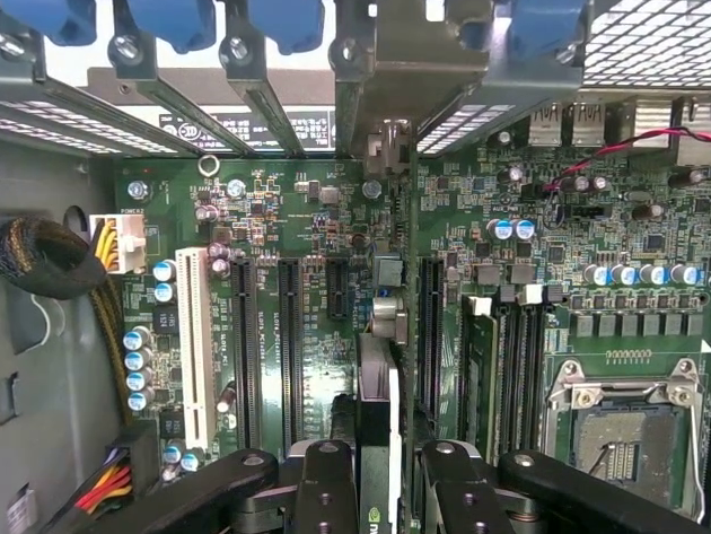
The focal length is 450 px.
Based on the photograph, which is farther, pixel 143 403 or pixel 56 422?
pixel 143 403

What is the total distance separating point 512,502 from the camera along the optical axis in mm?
91

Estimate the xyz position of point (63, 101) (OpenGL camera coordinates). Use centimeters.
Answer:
(-6.4, 3.6, -9.7)

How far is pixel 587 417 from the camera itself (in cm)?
20.6

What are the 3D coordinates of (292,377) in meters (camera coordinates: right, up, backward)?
(-0.028, -0.050, -0.199)

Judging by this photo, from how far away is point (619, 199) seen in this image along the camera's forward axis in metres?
0.20

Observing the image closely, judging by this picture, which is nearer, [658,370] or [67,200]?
[67,200]

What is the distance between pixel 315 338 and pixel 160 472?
92 mm

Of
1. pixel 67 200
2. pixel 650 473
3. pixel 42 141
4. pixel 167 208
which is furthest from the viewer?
pixel 650 473

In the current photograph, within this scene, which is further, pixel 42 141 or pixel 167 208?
pixel 167 208

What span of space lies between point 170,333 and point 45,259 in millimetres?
67

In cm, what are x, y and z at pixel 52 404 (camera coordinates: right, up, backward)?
(-11.0, -5.0, -15.8)

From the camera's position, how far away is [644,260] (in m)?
0.20

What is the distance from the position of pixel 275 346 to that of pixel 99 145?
0.10 metres

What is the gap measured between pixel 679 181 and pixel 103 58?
21.8 cm

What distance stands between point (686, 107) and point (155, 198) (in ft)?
0.69

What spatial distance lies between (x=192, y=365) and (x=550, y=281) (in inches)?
6.36

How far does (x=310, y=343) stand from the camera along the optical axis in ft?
0.65

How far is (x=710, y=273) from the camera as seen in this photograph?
0.20m

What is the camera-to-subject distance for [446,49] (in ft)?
0.27

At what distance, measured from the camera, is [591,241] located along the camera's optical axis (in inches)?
7.83

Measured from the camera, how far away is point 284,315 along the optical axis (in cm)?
19.6

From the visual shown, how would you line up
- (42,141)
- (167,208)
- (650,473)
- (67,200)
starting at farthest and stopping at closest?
(650,473), (167,208), (67,200), (42,141)
